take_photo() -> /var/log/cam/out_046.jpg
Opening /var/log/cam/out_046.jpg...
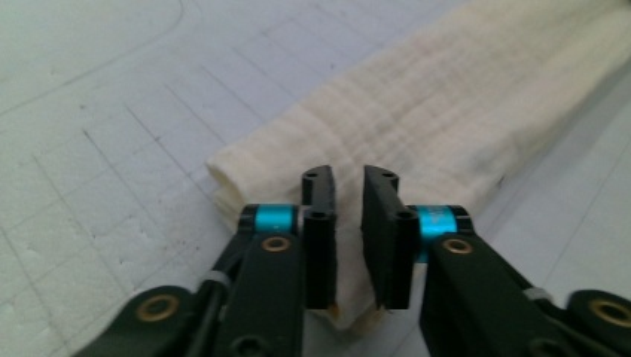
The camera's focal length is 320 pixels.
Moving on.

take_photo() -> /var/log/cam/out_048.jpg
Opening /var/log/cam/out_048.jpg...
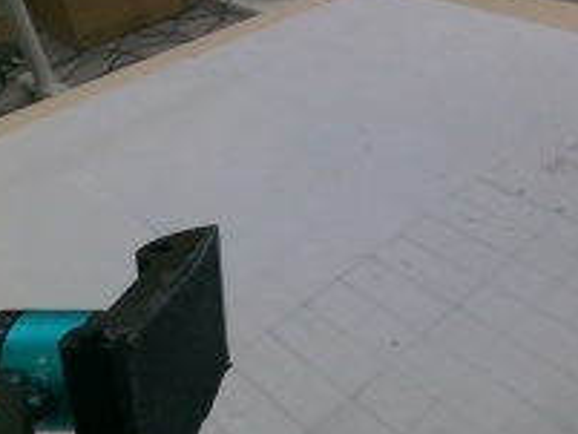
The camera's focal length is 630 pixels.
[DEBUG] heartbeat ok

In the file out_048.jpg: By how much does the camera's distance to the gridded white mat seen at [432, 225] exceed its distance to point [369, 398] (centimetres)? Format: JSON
{"result_cm": 7.1}
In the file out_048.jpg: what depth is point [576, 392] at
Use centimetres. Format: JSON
{"result_cm": 20.4}
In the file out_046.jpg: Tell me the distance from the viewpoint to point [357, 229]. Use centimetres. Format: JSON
{"result_cm": 9.8}
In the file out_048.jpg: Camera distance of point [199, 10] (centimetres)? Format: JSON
{"result_cm": 249.1}
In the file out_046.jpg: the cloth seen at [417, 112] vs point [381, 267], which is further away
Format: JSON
{"result": "cloth seen at [417, 112]"}
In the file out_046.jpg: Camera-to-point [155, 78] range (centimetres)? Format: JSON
{"result_cm": 15.2}
